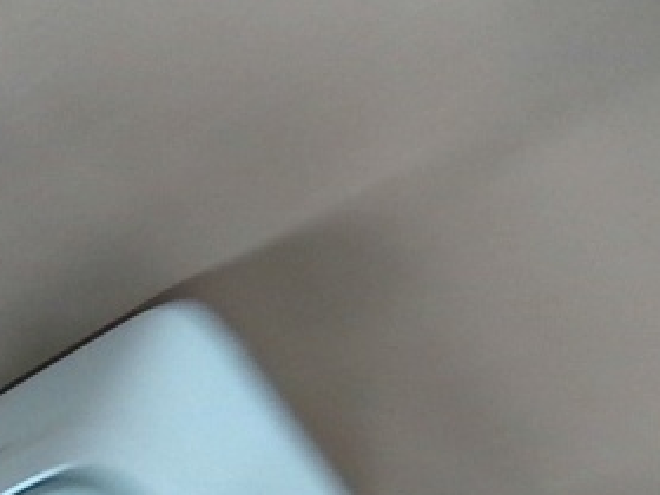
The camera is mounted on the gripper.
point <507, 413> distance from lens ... 336 millimetres
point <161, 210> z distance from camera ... 312 millimetres
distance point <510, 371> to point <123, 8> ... 181 millimetres
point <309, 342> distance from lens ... 328 millimetres
